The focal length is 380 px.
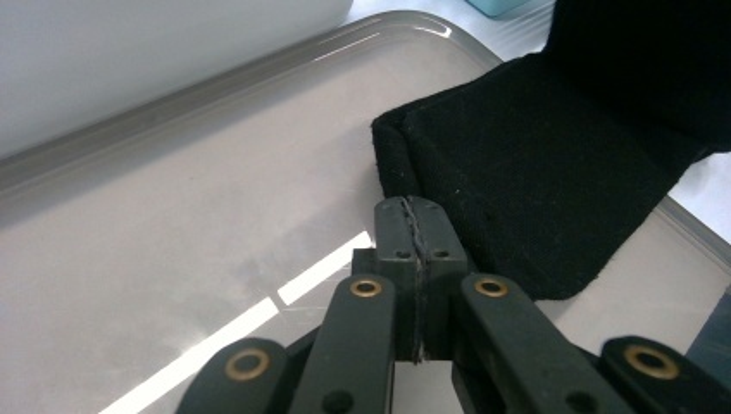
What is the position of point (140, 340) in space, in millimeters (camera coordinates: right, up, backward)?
(-62, -37, -102)

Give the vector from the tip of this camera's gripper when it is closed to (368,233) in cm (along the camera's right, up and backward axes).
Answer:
(-0.9, -0.2, -1.5)

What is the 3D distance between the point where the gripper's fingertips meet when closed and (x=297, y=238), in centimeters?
3.4

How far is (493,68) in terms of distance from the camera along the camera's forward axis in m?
0.177

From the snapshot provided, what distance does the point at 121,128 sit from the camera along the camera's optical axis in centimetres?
13.3

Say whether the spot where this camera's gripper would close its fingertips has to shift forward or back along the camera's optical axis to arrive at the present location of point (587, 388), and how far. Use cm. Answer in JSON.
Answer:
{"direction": "back", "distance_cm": 7.8}

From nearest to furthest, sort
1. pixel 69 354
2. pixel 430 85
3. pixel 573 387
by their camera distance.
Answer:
pixel 573 387
pixel 69 354
pixel 430 85

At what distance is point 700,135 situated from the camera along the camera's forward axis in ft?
0.505

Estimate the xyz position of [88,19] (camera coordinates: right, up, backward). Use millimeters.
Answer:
(-77, 52, -103)

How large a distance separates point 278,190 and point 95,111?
0.067 m

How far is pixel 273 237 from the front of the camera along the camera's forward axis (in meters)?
0.123

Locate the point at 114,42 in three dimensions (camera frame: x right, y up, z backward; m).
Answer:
(-0.076, 0.050, -0.113)

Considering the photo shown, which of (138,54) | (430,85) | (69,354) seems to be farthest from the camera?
(430,85)

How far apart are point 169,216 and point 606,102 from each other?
18.5cm

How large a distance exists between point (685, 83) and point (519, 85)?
0.060m

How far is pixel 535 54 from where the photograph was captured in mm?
176

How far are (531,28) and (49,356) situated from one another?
0.810 ft

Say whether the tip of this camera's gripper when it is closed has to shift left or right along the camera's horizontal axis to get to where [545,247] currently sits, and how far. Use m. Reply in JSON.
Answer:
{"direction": "right", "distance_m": 0.046}

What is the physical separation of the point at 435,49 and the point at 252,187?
113 millimetres

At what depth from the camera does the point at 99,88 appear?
121 millimetres

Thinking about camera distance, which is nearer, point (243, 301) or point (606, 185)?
point (243, 301)

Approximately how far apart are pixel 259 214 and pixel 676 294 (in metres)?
0.150

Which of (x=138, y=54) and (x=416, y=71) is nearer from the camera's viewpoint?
(x=138, y=54)

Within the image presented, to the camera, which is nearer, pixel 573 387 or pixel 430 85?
pixel 573 387

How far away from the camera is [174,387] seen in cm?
9.8

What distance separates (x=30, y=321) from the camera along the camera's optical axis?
101 millimetres

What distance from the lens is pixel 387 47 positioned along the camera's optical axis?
0.582ft
